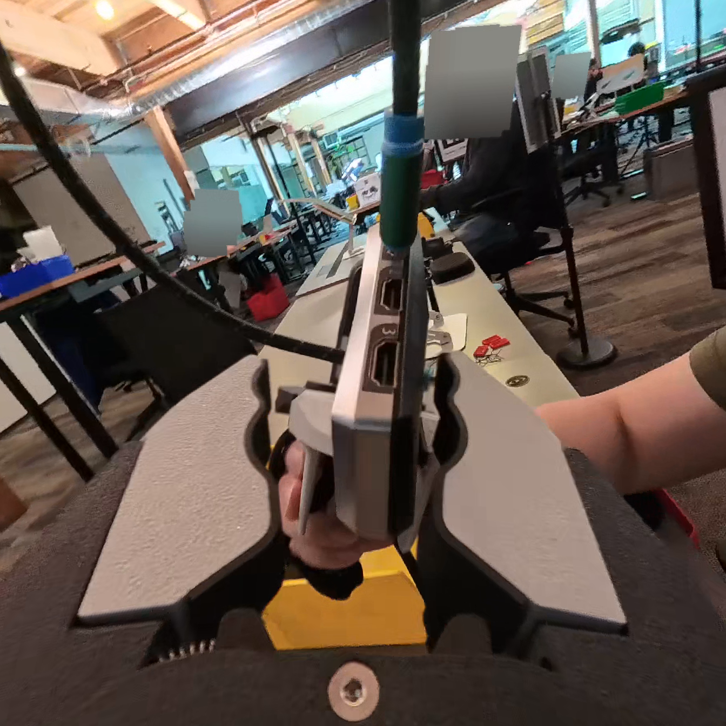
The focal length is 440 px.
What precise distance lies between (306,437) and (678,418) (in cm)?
33.8

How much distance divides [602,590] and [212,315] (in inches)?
7.36

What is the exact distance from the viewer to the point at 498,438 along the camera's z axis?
0.093 meters

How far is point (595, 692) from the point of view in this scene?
51 millimetres

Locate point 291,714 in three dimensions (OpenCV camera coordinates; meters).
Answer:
(-0.008, 0.038, 0.045)

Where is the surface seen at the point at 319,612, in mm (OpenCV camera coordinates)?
(-36, 208, 349)

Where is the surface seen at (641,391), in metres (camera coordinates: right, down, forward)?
(0.242, 0.026, 0.379)

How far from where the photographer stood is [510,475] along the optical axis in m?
0.083

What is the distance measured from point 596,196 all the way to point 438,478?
5.283m

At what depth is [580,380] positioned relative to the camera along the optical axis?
184.9cm

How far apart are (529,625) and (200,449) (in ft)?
0.217

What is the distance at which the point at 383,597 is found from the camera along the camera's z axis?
1.057ft

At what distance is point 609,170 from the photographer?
443.9 cm

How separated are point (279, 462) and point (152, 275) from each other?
0.406 ft

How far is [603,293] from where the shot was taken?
2.521 m

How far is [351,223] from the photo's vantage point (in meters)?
2.389

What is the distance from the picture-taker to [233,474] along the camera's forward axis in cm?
8.2
